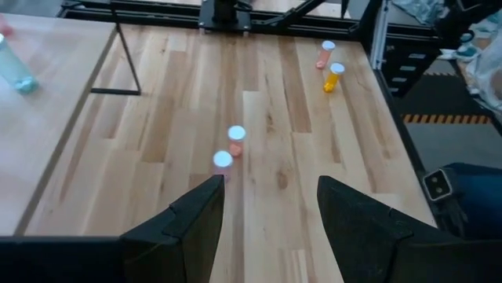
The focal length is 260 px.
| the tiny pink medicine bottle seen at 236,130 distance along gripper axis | 284 mm |
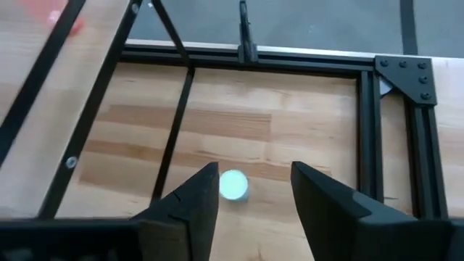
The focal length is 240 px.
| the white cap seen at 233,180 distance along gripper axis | 88 mm |
